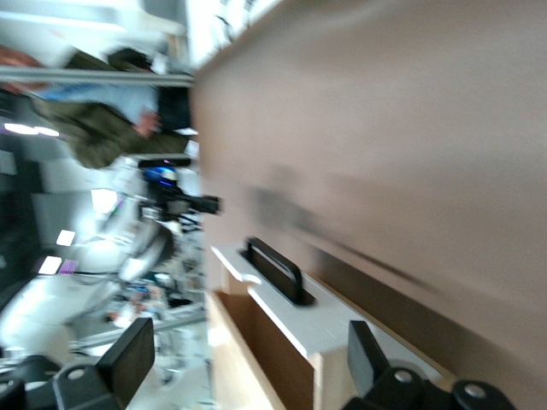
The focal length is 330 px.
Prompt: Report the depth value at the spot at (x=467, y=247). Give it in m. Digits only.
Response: 0.323

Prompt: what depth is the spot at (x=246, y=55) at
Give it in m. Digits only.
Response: 0.818

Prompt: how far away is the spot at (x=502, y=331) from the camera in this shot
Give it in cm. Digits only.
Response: 29.8

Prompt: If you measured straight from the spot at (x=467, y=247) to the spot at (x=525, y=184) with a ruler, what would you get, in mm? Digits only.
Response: 82

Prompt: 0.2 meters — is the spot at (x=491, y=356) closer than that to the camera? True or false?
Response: false

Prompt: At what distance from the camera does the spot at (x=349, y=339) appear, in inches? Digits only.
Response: 5.7

